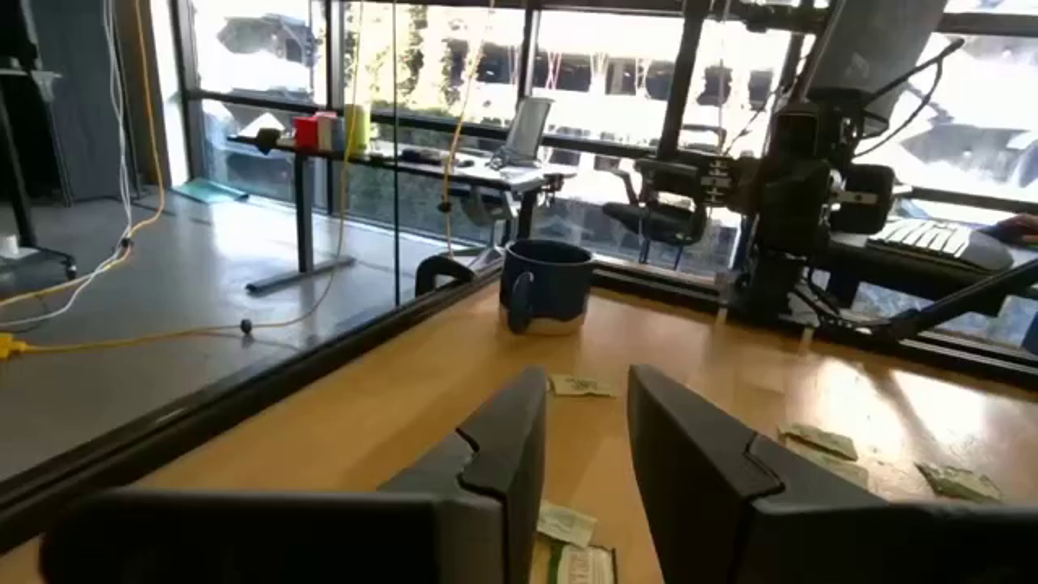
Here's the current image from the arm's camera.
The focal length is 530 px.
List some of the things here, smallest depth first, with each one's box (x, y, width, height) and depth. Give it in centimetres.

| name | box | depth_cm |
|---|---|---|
| standing desk | [139, 282, 899, 302] | 41.4 |
| dark blue mug | [500, 240, 94, 94] | 56.9 |
| standing desk | [227, 136, 347, 158] | 214.2 |
| red box | [294, 117, 24, 32] | 232.0 |
| computer monitor | [498, 97, 55, 68] | 278.0 |

